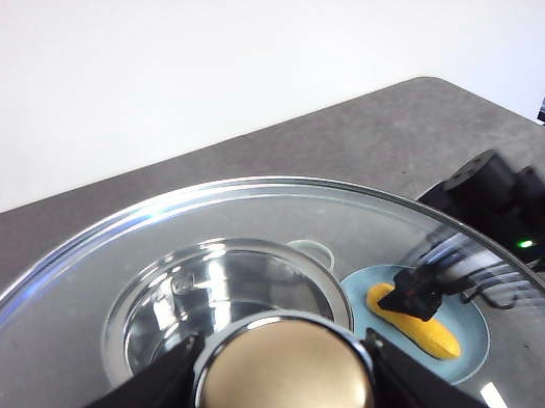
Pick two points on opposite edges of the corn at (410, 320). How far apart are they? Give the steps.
Actual span ≈ 13.7 cm
Endpoints: (368, 289), (458, 356)
Span in the image = sqrt((458 - 368)^2 + (356 - 289)^2) = 112 px
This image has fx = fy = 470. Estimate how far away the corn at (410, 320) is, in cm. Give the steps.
Distance from the camera = focal length * actual span / span in the image = 470 * 13.7 / 112 = 57.5 cm
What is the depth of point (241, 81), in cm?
90.3
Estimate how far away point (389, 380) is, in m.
0.103
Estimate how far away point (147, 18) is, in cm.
73.2
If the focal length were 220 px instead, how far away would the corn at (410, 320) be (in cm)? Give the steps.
Distance from the camera = focal length * actual span / span in the image = 220 * 13.7 / 112 = 26.9 cm
